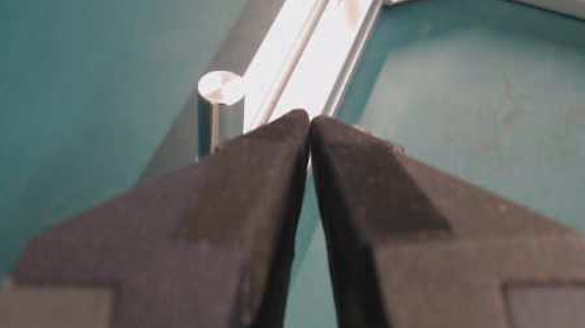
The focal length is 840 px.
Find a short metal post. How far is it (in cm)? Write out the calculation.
Position in the image: (219, 87)
Edge pixels: (197, 114), (243, 114)
Size in pixels = 243 - 197 = 46 px
True size ≈ 1.2 cm
Depth = focal length · true size / size in pixels = 840 · 1.2 / 46 = 21.9 cm
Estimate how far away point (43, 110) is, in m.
0.306
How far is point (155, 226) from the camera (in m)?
0.088
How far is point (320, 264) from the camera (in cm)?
26.8
